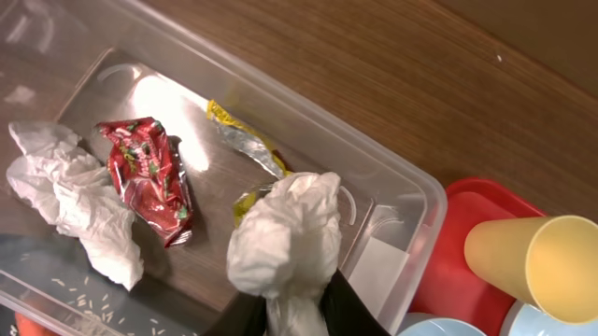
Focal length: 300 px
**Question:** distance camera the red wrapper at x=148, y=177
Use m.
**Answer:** Approximately 0.252 m

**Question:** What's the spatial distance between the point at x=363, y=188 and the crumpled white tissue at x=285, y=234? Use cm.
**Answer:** Approximately 21.6 cm

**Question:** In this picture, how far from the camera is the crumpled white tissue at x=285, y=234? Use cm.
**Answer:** Approximately 7.7 cm

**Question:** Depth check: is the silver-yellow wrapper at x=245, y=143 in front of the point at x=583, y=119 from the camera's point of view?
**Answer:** Yep

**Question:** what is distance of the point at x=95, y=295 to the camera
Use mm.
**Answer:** Approximately 253 mm

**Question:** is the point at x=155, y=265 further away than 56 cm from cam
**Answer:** Nope

